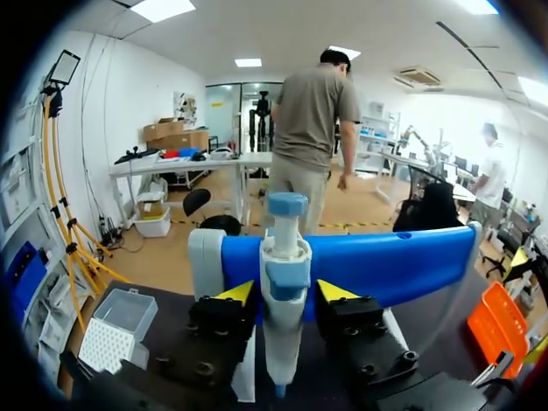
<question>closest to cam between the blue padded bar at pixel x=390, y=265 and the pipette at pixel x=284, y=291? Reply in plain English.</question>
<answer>It's the pipette.</answer>
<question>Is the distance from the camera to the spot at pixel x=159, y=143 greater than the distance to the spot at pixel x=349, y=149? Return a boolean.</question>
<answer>true</answer>
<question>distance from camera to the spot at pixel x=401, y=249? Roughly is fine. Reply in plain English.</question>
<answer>Somewhere near 11 cm.</answer>
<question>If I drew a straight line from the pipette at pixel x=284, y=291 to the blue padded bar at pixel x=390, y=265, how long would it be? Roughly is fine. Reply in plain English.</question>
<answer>That's roughly 9 cm.</answer>
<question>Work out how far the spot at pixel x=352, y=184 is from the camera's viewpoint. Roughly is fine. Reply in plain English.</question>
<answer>About 336 cm.</answer>
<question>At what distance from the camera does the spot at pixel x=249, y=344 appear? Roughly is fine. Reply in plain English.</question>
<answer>Close to 25 cm.</answer>
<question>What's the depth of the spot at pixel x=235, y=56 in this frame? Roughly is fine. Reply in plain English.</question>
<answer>Maybe 299 cm.</answer>
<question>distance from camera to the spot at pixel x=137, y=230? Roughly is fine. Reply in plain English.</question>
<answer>Depth: 181 cm.</answer>
